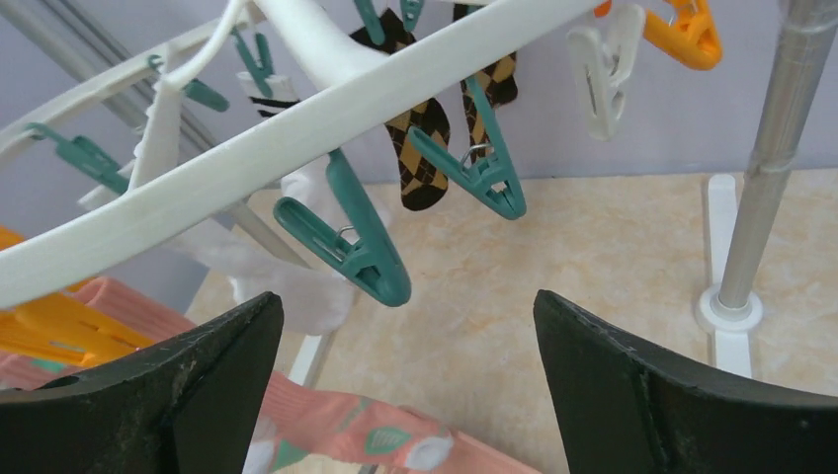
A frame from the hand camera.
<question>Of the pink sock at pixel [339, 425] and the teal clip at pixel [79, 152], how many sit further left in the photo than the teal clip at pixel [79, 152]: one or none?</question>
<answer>none</answer>
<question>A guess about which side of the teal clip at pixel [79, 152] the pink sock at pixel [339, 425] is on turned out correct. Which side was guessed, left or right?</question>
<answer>right</answer>
